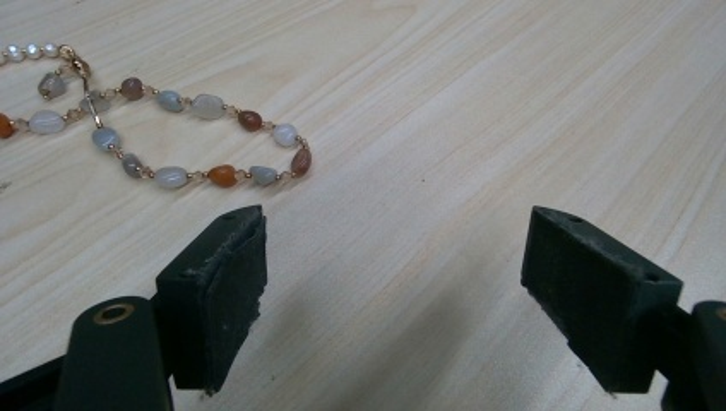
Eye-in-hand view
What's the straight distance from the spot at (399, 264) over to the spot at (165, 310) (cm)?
The distance from the spot at (399, 264) to the spot at (165, 310) is 8 centimeters.
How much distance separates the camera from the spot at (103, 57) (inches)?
In camera coordinates, the spot at (103, 57) has a depth of 6 inches.
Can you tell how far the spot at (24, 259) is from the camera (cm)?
Relative to the camera, the spot at (24, 259) sits at a depth of 12 centimeters.
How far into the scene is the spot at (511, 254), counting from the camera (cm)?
The spot at (511, 254) appears at a camera distance of 13 centimeters.
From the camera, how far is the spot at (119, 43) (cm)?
The range from the camera to the spot at (119, 43) is 17 centimeters.
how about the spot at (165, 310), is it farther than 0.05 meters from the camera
Yes.
